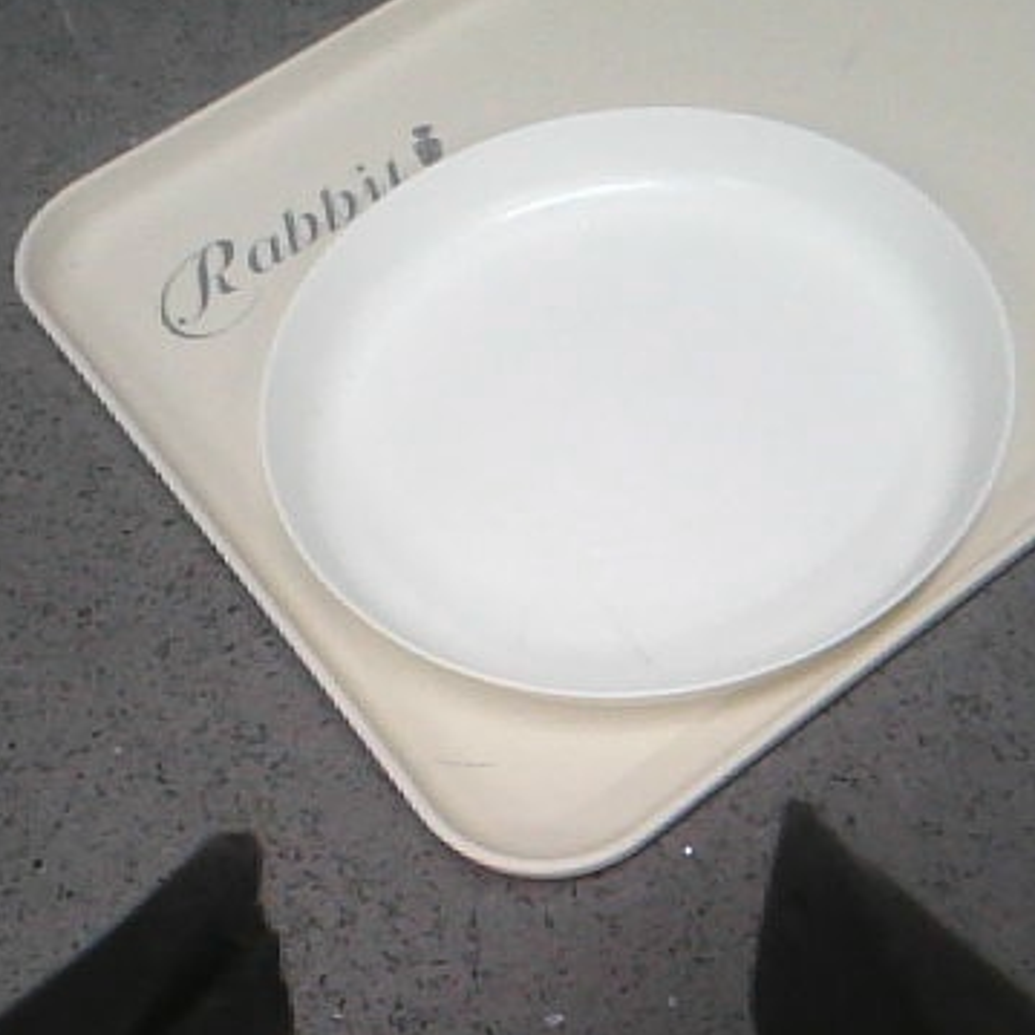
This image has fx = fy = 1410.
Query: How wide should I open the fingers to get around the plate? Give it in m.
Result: Around 0.181 m.
